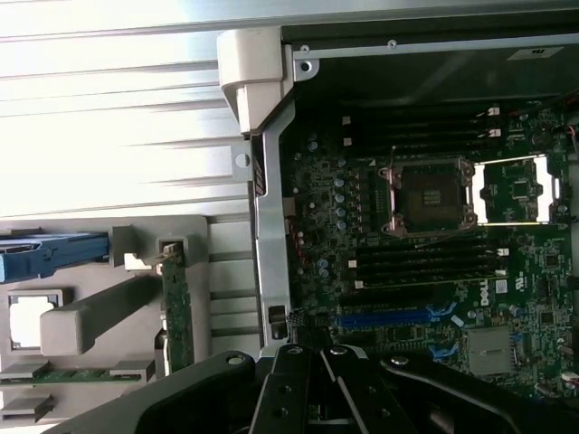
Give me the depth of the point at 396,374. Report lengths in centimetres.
Around 9.7 centimetres.
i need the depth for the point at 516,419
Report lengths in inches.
It's about 2.9 inches away.
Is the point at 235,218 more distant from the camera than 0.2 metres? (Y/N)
Y
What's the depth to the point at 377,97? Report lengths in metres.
0.323 metres or so.
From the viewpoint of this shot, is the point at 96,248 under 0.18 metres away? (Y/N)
N
